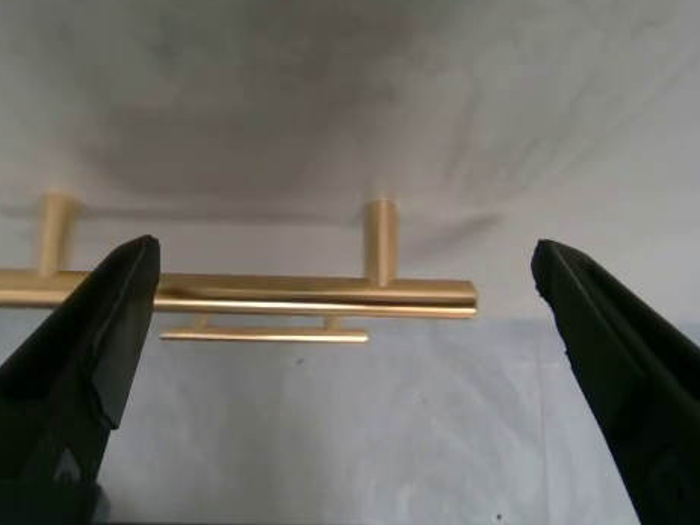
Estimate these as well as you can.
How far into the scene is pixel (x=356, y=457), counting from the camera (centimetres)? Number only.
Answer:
49.9
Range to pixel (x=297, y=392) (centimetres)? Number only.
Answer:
50.5
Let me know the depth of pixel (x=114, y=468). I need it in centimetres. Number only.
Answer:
47.9
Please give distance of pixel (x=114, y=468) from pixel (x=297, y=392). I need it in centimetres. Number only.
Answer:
19.9
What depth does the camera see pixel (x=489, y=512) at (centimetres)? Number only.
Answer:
50.2
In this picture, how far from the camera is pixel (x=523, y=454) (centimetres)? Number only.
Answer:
51.2
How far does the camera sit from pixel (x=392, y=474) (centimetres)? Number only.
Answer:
50.0
